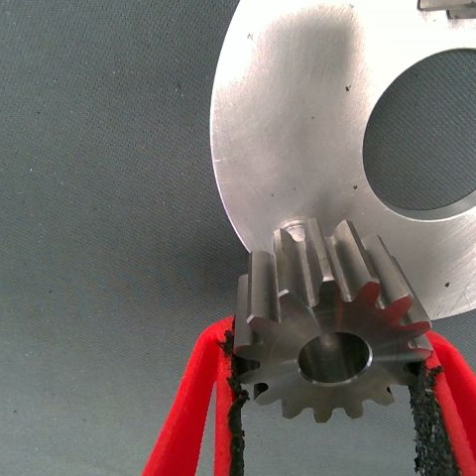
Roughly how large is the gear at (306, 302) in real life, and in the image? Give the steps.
Actual span ≈ 4.1 cm
Edge pixels: (273, 245), (364, 399)
Apparent span = √((364 - 273)² + (399 - 245)²) = 179 px
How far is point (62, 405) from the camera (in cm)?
15.9
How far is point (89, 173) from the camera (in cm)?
11.4
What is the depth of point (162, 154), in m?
0.114
